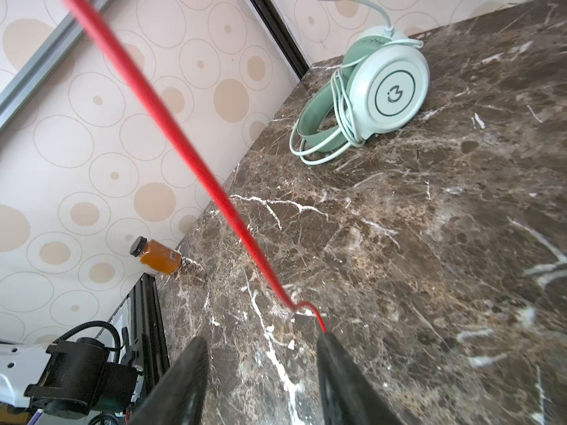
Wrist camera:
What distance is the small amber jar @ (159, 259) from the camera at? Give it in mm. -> 514 mm
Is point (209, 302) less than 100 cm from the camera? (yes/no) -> yes
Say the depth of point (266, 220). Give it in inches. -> 17.1 in
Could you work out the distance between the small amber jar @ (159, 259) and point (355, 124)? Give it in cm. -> 46.9 cm
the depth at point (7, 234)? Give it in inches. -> 18.6 in
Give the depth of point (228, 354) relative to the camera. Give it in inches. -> 13.0 in
